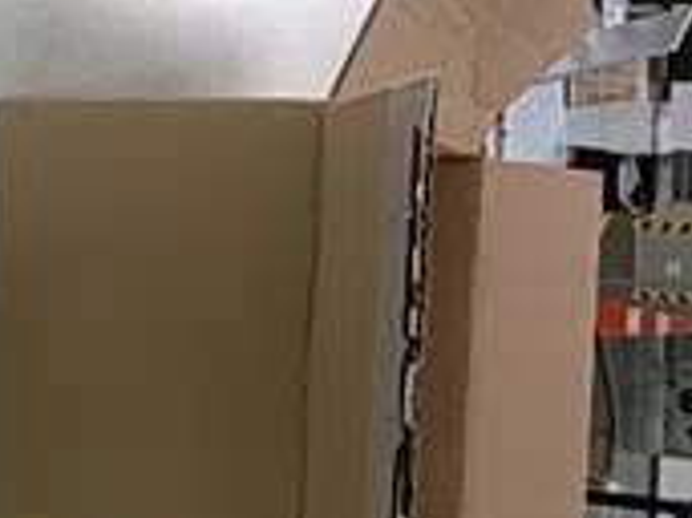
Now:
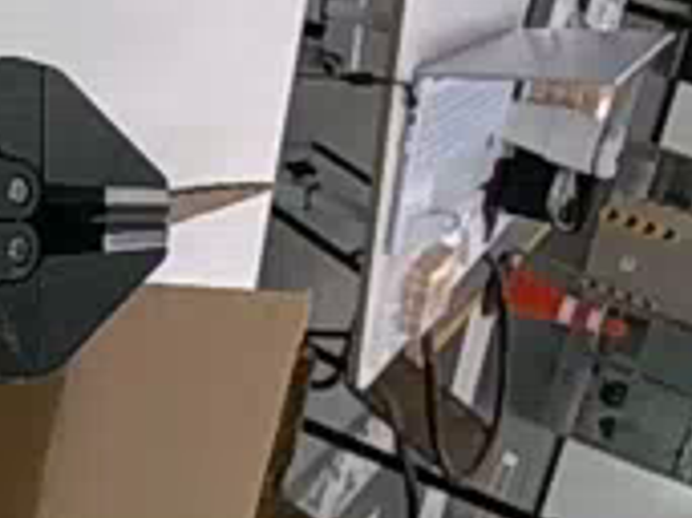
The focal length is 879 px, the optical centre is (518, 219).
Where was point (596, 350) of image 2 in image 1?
[665, 362]
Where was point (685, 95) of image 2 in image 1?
[681, 93]
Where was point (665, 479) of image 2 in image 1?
out of view
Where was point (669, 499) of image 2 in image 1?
out of view
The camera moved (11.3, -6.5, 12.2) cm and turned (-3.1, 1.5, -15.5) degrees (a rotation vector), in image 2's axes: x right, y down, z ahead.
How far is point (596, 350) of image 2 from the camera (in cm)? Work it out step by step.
In image 1: (665, 362)
Lens distortion: small
With the camera's turn undone = (665, 362) rotated by (3.1, -1.5, 15.5) degrees = (604, 344)
Parallax in x = 604 - 596 = 8 px, too small to triangulate
Depth by eye ≈ 1061.4 cm
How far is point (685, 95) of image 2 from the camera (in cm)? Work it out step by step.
In image 1: (681, 93)
Lens distortion: small
With the camera's turn undone = (681, 93) rotated by (3.1, -1.5, 15.5) degrees = (693, 91)
Parallax in x = 693 - 685 = 8 px, too small to triangulate
Depth by eye ≈ 1003.9 cm
